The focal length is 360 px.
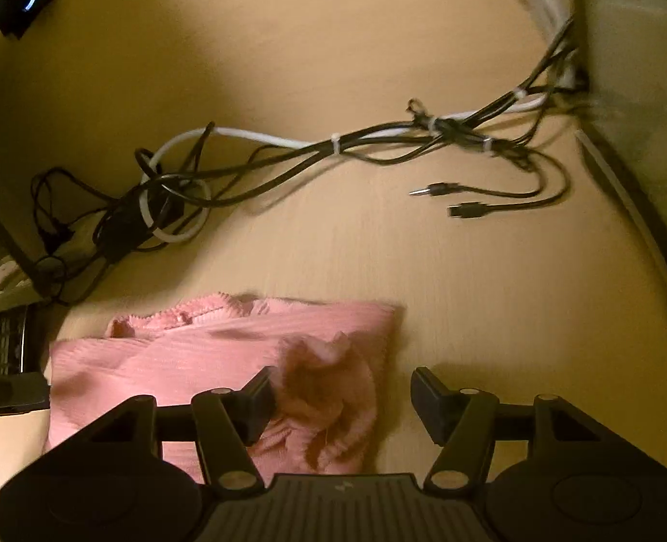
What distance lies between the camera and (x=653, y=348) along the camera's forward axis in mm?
121

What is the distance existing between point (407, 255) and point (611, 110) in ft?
0.53

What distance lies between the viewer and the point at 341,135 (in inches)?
10.87

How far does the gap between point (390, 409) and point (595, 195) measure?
0.18 metres

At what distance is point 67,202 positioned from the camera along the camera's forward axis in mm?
396

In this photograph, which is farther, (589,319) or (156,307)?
(156,307)

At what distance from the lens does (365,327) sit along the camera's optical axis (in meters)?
0.18

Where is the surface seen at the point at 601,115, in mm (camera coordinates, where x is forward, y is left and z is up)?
(166, -167, 102)

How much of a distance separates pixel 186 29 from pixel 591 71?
0.987 feet

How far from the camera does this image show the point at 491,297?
0.18m

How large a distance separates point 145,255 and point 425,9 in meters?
0.33

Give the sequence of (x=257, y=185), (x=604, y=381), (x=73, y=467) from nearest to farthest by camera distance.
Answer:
(x=73, y=467), (x=604, y=381), (x=257, y=185)

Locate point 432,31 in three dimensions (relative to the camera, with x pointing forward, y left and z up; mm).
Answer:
(221, -72, 181)

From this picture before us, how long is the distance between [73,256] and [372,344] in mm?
409

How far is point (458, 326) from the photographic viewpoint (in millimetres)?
173

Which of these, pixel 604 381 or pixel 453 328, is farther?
pixel 453 328

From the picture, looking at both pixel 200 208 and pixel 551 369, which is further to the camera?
pixel 200 208

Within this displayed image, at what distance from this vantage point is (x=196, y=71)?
262mm

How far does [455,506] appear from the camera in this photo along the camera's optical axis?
47 mm

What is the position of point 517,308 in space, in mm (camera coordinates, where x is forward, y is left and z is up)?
(166, -93, -18)

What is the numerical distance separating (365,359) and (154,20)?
1.013ft

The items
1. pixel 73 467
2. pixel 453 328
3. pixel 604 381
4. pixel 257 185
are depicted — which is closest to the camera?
pixel 73 467

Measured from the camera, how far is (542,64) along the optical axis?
0.667 feet
